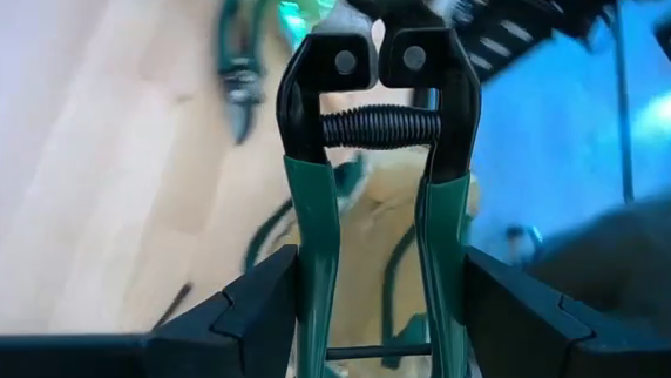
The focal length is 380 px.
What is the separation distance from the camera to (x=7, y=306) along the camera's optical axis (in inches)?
11.31

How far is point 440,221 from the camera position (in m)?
0.09

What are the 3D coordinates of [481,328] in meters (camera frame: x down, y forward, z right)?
(0.033, 0.088, 0.034)

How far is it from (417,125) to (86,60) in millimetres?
369

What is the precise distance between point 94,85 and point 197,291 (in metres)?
0.21

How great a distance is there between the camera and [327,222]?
9.3 centimetres

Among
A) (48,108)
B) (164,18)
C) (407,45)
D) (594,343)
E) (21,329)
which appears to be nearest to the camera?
(594,343)

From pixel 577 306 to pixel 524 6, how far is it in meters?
0.62

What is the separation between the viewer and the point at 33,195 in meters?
0.31

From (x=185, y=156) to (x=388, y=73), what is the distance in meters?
0.31

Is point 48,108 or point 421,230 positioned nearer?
point 421,230

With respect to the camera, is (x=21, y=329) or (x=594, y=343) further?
(x=21, y=329)

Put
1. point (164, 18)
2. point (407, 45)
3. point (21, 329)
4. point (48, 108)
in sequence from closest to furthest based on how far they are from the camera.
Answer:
1. point (407, 45)
2. point (21, 329)
3. point (48, 108)
4. point (164, 18)

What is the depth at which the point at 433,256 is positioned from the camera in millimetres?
95

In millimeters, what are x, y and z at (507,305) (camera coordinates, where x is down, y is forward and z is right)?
(24, 76, 35)

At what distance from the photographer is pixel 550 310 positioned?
0.219 feet

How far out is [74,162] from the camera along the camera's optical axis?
1.067 feet

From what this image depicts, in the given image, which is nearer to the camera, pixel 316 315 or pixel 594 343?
pixel 594 343

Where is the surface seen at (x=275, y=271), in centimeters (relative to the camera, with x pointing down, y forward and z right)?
(1.9, 8.5, -1.4)

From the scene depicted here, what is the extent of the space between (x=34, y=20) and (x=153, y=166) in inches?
6.41

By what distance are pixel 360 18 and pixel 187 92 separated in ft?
1.06

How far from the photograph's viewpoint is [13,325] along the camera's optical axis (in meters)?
0.29

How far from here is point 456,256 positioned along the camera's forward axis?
0.310 feet
